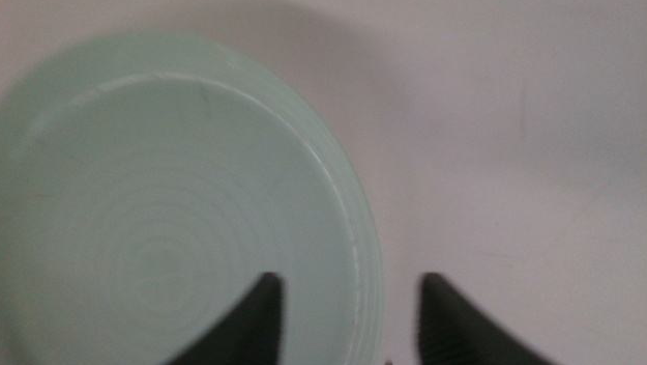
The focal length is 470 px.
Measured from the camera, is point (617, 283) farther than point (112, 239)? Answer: No
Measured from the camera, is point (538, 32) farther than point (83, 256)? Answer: No
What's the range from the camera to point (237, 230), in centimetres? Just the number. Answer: 18.8
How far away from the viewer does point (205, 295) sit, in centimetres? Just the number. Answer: 18.9
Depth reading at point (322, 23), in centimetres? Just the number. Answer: 18.6
